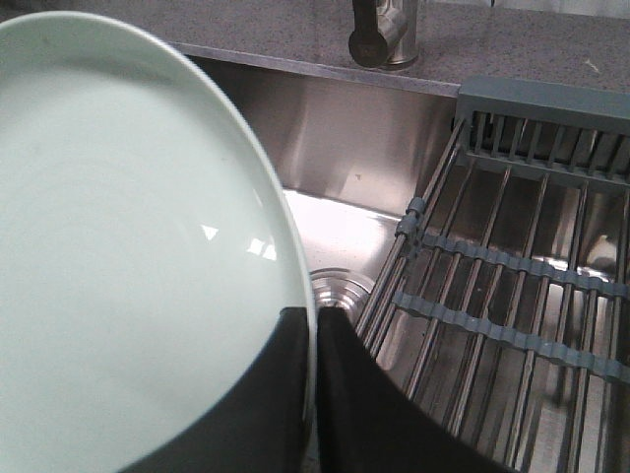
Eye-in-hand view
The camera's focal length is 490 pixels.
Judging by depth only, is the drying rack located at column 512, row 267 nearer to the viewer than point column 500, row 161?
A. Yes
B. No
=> A
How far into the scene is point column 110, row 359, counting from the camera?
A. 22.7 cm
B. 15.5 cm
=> B
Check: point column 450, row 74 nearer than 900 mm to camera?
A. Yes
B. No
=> A
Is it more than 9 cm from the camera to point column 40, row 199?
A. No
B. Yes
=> B
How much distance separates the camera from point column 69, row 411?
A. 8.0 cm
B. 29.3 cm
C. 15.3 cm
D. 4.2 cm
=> C
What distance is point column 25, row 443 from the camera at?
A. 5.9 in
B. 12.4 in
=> A
